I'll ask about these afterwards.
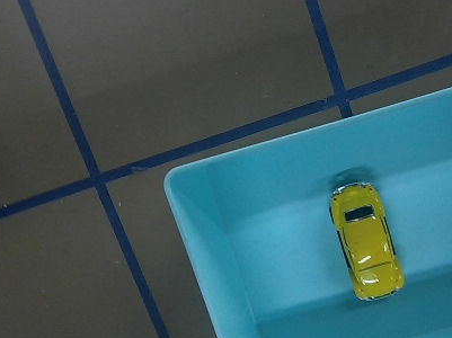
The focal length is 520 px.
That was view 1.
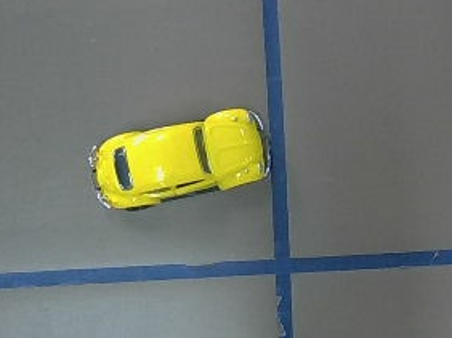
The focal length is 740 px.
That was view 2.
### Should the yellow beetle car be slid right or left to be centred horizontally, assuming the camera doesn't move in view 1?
left

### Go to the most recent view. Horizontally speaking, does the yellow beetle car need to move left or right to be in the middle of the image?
right

